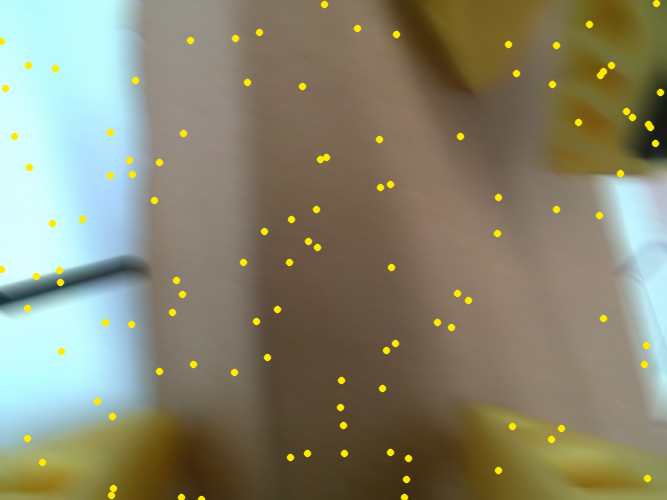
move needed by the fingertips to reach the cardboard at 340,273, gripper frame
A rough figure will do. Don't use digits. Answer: zero centimetres right, then three centimetres up, then one centimetre forward
